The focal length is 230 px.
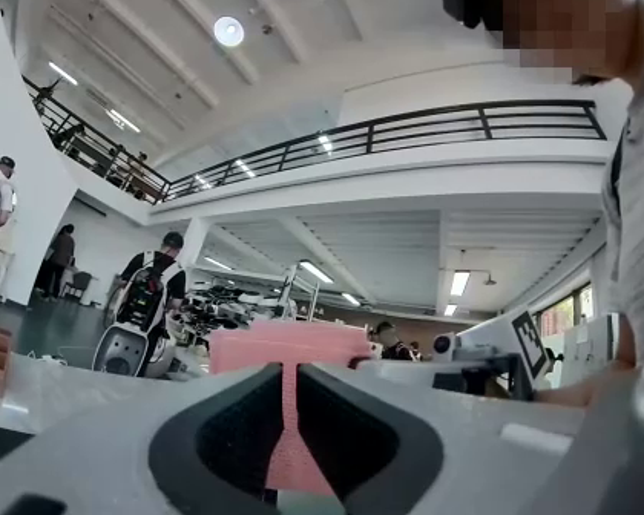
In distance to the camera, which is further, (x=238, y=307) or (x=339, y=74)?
(x=339, y=74)

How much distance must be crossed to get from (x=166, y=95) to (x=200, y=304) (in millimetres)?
5557

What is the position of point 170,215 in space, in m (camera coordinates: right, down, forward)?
(-3.003, -0.845, 3.990)

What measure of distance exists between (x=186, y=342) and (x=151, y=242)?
137.87 inches

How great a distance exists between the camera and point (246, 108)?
4269mm

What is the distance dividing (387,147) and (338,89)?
5.941ft

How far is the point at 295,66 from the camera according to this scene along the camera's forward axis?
4032mm

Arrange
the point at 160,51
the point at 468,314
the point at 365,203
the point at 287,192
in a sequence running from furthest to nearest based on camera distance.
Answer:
the point at 468,314 → the point at 160,51 → the point at 287,192 → the point at 365,203

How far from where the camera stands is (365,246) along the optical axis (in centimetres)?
385.0

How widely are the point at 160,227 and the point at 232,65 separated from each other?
13.201 feet

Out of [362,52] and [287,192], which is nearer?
[287,192]

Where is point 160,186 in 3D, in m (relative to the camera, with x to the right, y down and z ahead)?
(-3.991, -1.791, 4.770)

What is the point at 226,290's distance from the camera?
2945 mm

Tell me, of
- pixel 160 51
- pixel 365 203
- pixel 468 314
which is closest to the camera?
pixel 365 203

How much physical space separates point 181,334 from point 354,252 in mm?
3262

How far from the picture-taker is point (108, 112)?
3825mm

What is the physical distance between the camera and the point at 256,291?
2850 mm

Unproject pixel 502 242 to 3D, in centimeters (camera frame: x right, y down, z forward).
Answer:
(234.3, -17.0, 268.4)

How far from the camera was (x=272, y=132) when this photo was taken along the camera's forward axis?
4308mm

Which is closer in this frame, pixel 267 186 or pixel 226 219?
pixel 267 186

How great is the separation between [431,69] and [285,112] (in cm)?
259.4

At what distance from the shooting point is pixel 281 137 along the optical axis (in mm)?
4393

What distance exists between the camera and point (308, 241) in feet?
12.732
